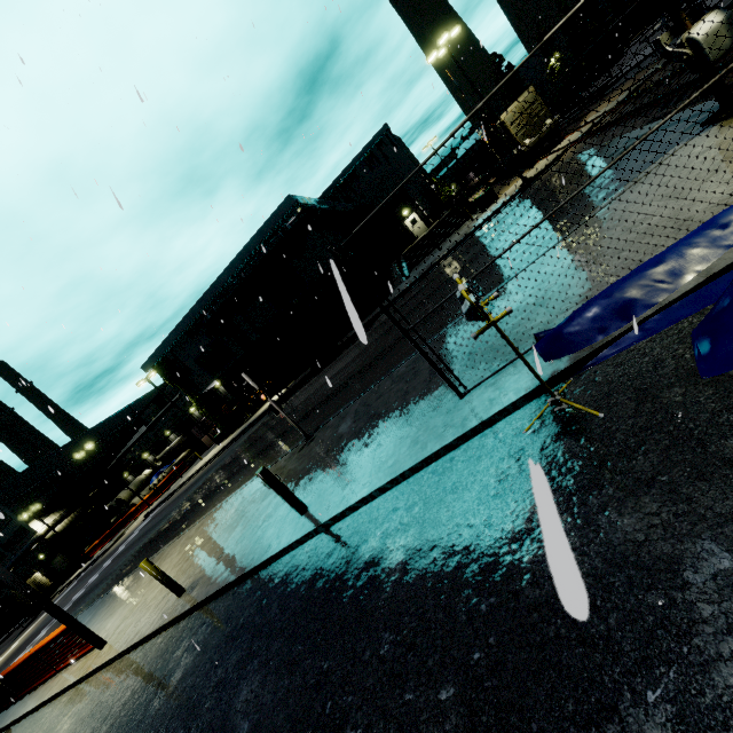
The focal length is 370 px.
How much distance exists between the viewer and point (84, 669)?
964 centimetres

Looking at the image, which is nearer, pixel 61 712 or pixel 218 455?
pixel 61 712

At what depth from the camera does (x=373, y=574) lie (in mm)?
4344

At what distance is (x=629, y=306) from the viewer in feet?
14.2

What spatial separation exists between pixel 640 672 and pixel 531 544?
1.12m

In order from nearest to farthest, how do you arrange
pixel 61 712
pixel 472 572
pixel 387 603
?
1. pixel 472 572
2. pixel 387 603
3. pixel 61 712

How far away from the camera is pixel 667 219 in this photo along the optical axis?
5.56 metres

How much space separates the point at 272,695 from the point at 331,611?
0.99 m

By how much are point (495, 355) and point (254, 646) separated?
5.60 metres

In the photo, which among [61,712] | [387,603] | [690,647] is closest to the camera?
[690,647]

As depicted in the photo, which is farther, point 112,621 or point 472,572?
point 112,621

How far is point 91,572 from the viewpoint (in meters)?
35.2

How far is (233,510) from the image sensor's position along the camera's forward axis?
11.4 m

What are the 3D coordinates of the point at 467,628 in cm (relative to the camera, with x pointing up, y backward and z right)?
(-212, -297, 82)

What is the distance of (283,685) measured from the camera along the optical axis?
400 centimetres

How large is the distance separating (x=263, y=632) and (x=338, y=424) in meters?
5.55

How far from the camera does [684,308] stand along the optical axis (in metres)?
3.94

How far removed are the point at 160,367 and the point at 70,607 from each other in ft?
63.5

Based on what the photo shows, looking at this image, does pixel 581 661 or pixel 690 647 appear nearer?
pixel 690 647

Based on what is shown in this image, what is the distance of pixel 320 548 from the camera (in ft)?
19.0

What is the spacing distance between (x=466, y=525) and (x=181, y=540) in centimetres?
1347

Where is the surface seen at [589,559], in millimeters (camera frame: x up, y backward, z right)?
(-1422, -2701, 1642)

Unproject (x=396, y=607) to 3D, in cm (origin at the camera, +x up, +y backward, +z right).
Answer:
(-243, -369, 31)
